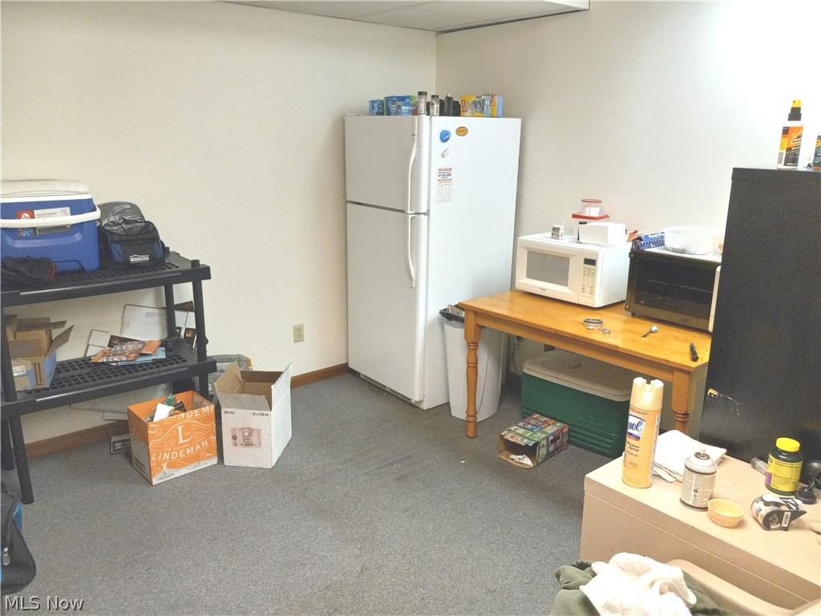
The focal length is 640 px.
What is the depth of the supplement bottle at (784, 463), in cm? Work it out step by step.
Edges: (790, 438), (779, 495)
Physical span ~ 13.7 cm
Apparent span = sqrt((790 - 779)**2 + (495 - 438)**2) = 58 px
Depth = focal length * physical span / apparent span = 640 * 13.7 / 58 = 151.2 cm
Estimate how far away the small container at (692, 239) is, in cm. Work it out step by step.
Edges: (664, 240), (715, 240)
Physical span ~ 24.0 cm
Apparent span = 715 - 664 = 51 px
Depth = focal length * physical span / apparent span = 640 * 24.0 / 51 = 301.2 cm
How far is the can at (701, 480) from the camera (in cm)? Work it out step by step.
Edges: (702, 450), (694, 509)
Physical span ~ 13.7 cm
Apparent span = sqrt((702 - 694)**2 + (509 - 450)**2) = 60 px
Depth = focal length * physical span / apparent span = 640 * 13.7 / 60 = 146.1 cm
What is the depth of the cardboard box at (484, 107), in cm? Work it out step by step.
Edges: (460, 105), (503, 105)
Physical span ~ 24.8 cm
Apparent span = 503 - 460 = 43 px
Depth = focal length * physical span / apparent span = 640 * 24.8 / 43 = 369.1 cm
